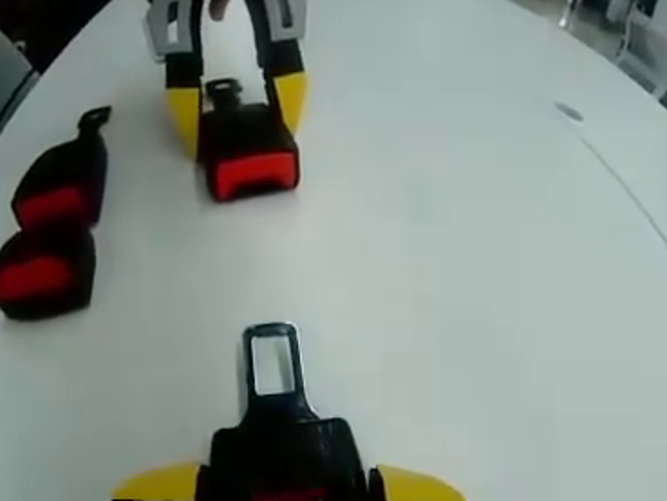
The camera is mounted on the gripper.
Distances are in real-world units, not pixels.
point-to-point distance point [409, 340]–point [114, 109]	11.9 inches
depth at point [409, 340]	6.7 inches
sensor-to-point [122, 138] distance	10.0 inches
lens-to-point [192, 487] distance	3.1 inches
distance from camera to point [483, 397]	6.1 inches
point [360, 411] depth from viewpoint	5.7 inches
